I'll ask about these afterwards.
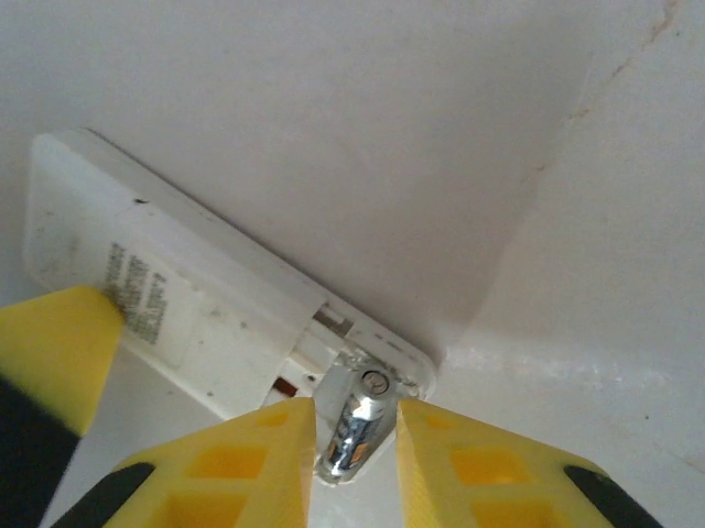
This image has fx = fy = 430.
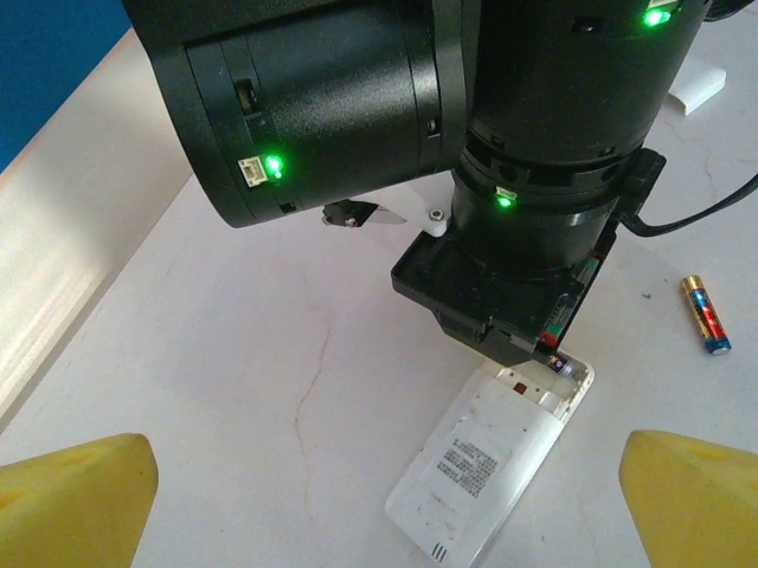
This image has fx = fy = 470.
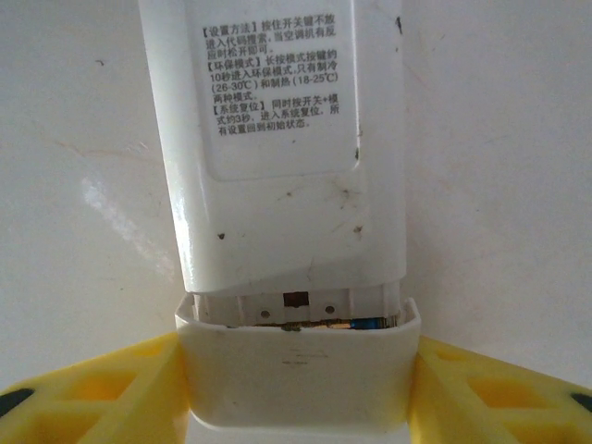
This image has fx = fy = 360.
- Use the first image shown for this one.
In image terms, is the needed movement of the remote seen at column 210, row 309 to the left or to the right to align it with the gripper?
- right
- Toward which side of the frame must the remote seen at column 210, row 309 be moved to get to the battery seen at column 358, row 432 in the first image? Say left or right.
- right
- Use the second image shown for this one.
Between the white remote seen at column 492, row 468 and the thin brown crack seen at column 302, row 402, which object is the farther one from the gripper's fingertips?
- the thin brown crack
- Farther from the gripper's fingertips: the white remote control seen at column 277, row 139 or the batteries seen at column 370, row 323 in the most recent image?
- the white remote control
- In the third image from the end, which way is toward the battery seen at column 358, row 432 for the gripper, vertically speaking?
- down
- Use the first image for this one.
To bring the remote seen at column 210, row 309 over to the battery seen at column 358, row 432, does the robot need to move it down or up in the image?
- down
